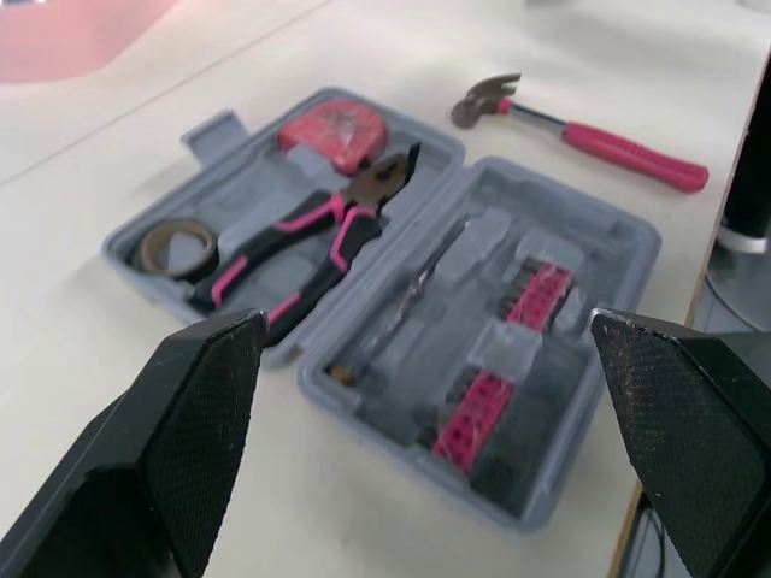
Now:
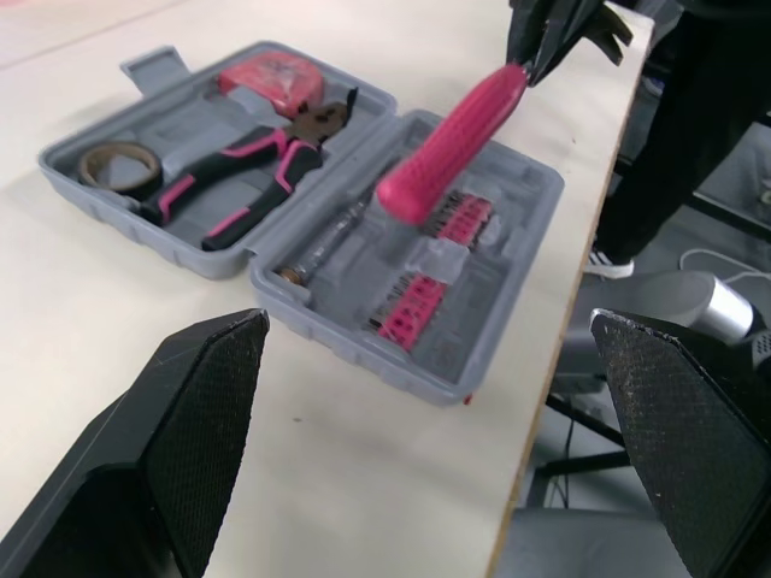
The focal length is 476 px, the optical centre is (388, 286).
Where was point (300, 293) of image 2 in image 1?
[349, 398]
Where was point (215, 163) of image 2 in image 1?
[269, 238]
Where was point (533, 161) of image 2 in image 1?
[621, 214]
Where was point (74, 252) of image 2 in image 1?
[132, 345]
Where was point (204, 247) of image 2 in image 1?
hidden
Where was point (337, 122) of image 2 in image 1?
[400, 178]
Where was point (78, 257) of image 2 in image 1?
[136, 350]
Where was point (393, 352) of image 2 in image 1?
[448, 475]
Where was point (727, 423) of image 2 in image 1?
on the gripper
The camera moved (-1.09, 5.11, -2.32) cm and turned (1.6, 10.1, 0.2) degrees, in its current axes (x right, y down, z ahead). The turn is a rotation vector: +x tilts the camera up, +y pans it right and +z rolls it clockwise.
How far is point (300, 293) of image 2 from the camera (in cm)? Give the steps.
Match in image 1: (349, 398)
Lens distortion: small
Corrected for the turn = (349, 398) rotated by (-1.6, -10.1, -0.2) degrees = (262, 416)
Parallax in y = 416 - 293 = 123 px
Pixels from centre = 416 - 286 = 130 px
Depth = (focal length × move down - pixels from centre × move ahead) / parallax = (476 × 5.11 - 130 × (-2.32)) / 123 = (2432.36 - (-301.6)) / 123 = 2733.96 / 123 = 22.2 cm
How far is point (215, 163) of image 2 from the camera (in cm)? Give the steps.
Match in image 1: (269, 238)
Lens distortion: small
Corrected for the turn = (269, 238) rotated by (-1.6, -10.1, -0.2) degrees = (175, 249)
Parallax in y = 249 - 163 = 86 px
Pixels from centre = 249 - 286 = -37 px
Depth = (focal length × move down - pixels from centre × move ahead) / parallax = (476 × 5.11 - (-37) × (-2.32)) / 86 = (2432.36 - 85.84) / 86 = 2346.52 / 86 = 27.3 cm
